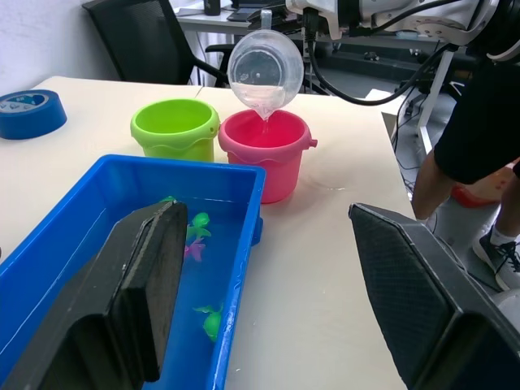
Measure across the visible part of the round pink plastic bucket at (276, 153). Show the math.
True span ≈ 12.3 cm
Opposite edges: (241, 111), (297, 179)
Apparent span = sqrt((297 - 241)^2 + (179 - 111)^2) = 88 px
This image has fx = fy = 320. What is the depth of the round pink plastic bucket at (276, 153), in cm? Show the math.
Distance from the camera = focal length * true span / apparent span = 320 * 12.3 / 88 = 44.7 cm
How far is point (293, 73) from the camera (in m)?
0.390
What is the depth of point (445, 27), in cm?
33.5
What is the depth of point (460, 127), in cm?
82.1
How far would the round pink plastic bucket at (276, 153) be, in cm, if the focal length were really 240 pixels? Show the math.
Distance from the camera = focal length * true span / apparent span = 240 * 12.3 / 88 = 33.5 cm
